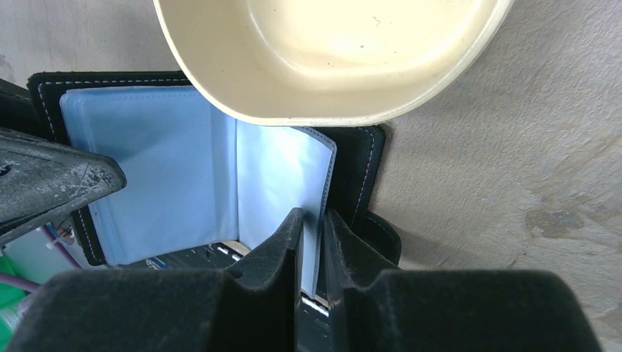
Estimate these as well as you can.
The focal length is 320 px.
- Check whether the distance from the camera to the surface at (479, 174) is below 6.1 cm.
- No.
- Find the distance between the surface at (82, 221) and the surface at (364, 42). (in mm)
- It's about 147 mm.
